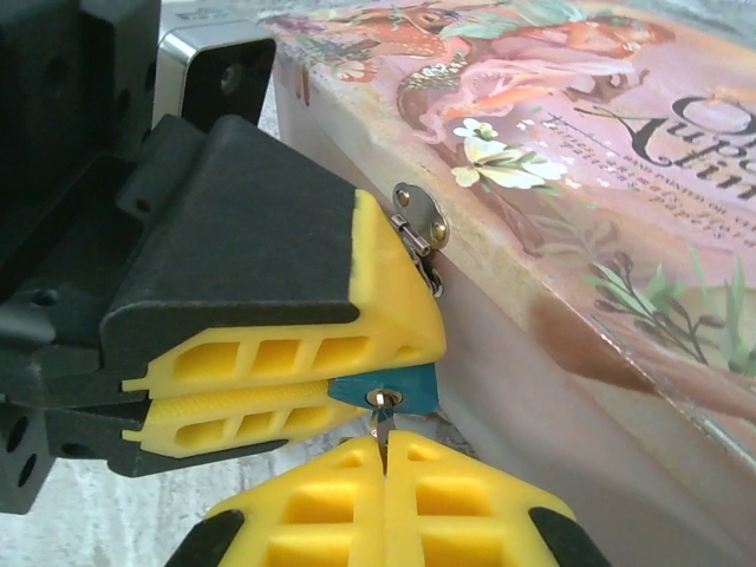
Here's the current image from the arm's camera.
the teal padlock at (384, 392) along-axis distance ahead of gripper:
0.012 m
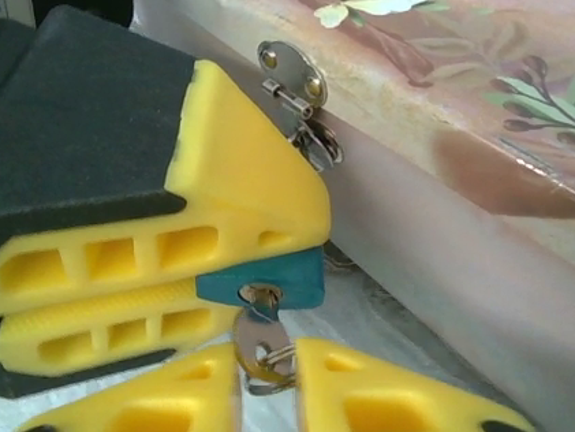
the teal padlock at (264, 279) along-axis distance ahead of gripper:
0.011 m
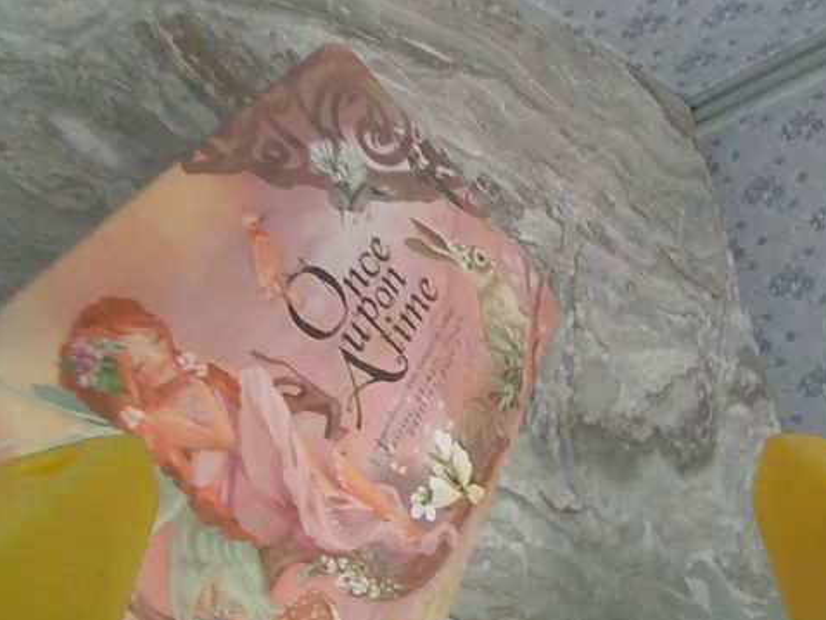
the pink tin at (298, 373) along-axis distance ahead of gripper:
0.119 m
